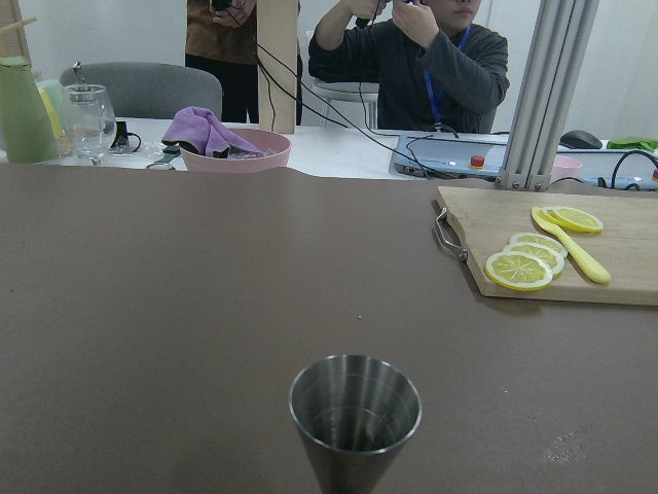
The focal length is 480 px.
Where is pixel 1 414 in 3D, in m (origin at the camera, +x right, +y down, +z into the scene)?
(-0.206, 0.103, 0.298)

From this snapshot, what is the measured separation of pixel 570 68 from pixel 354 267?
392 millimetres

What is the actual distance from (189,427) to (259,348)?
84 mm

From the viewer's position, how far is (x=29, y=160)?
73.6 centimetres

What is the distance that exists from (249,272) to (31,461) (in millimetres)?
233

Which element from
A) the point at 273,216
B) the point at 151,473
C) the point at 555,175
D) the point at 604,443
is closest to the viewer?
the point at 151,473

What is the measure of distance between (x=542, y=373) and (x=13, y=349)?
393mm

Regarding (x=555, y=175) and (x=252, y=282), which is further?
(x=555, y=175)

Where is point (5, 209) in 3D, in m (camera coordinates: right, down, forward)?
(-0.376, -0.047, 0.553)

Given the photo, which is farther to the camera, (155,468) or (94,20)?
(94,20)

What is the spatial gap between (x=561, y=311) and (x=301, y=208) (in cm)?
31.6

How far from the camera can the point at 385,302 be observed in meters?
0.43

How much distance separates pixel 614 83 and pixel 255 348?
2784mm

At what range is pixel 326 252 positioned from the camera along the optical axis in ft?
1.65

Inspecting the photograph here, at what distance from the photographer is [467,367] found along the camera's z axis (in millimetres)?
359

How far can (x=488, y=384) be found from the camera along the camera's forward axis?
13.59 inches

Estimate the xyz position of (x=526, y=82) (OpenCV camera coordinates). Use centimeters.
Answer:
(25.6, -21.6, 61.9)

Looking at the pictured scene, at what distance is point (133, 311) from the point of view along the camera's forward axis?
1.306 feet

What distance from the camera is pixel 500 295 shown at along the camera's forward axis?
17.41 inches

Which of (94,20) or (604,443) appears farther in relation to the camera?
(94,20)

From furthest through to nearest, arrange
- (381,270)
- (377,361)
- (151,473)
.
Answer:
(381,270)
(151,473)
(377,361)

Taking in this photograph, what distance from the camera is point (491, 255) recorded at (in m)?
0.46

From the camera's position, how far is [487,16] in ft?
7.63
